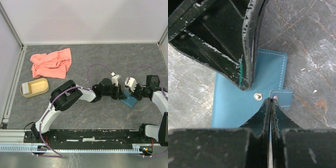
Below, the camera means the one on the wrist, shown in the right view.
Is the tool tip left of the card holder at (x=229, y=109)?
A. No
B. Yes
A.
